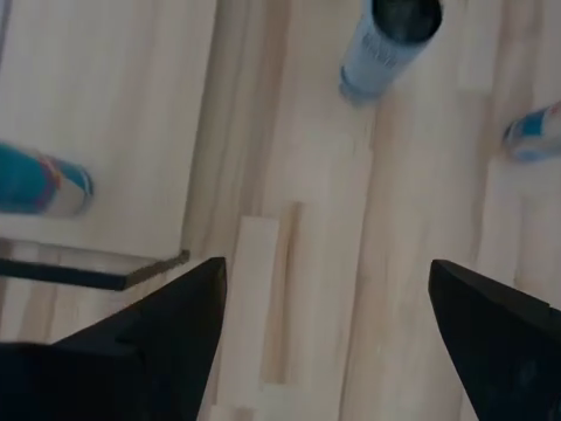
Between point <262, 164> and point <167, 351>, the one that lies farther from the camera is point <262, 164>.
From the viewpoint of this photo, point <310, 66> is 43.0 centimeters away.
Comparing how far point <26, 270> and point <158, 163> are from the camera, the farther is point <158, 163>.
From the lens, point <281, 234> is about 41.9 centimeters away.
